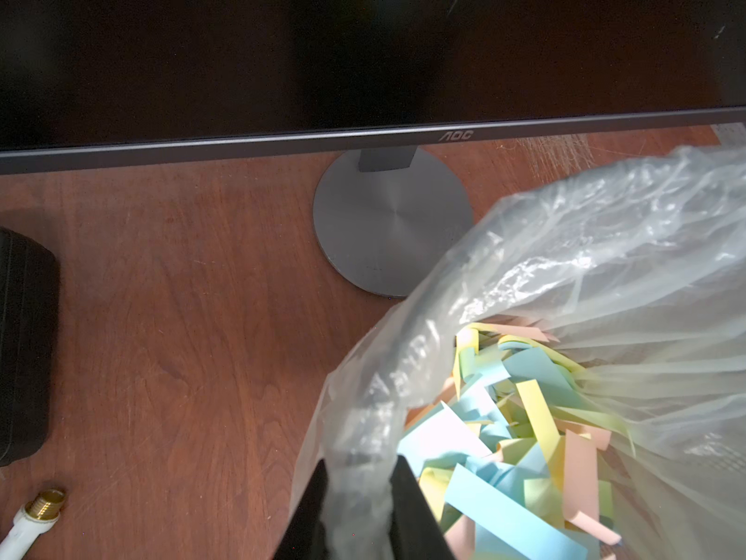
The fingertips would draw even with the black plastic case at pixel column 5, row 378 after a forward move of 12.6cm.
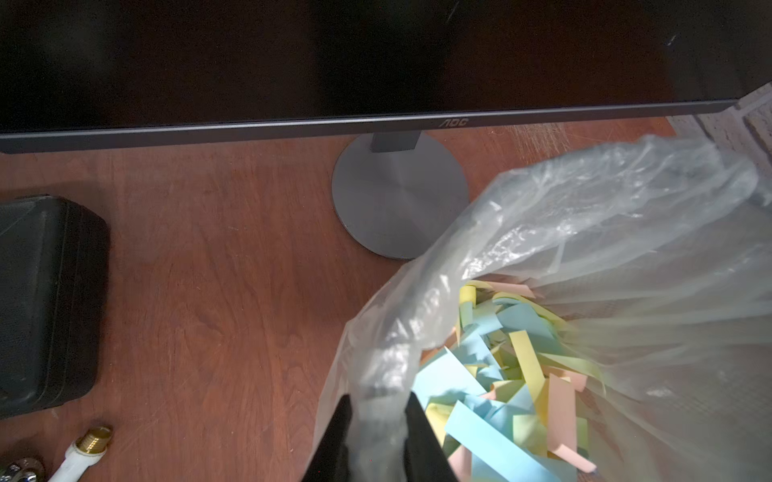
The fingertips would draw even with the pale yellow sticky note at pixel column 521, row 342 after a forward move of 7.7cm.
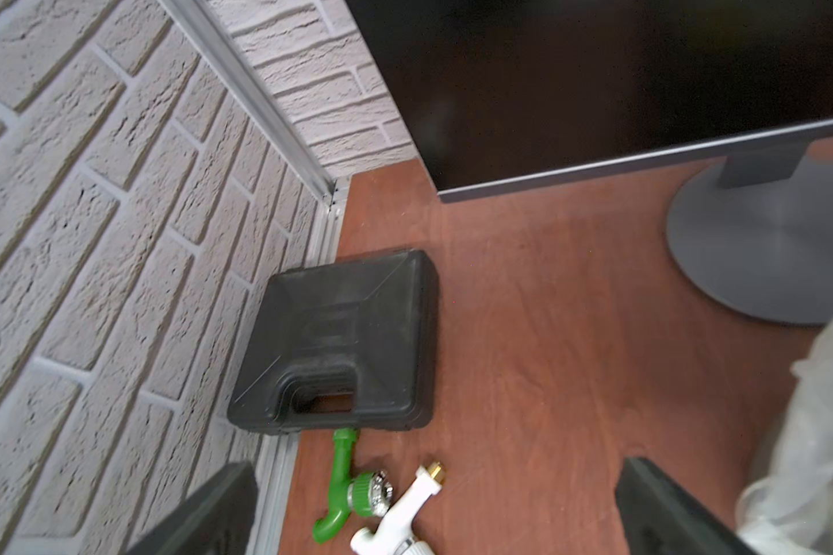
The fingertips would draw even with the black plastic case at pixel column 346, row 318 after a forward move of 29.8cm.
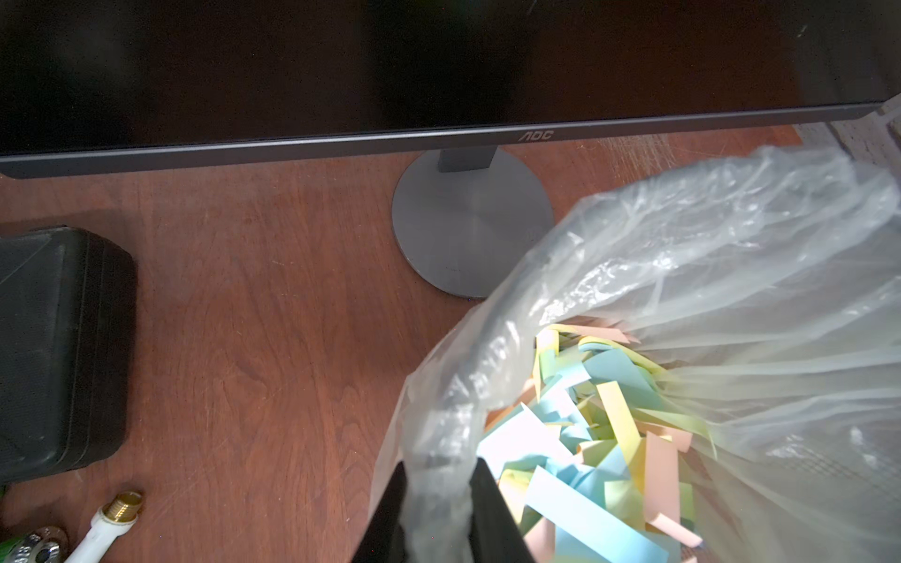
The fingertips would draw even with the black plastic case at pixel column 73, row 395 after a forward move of 11.4cm.
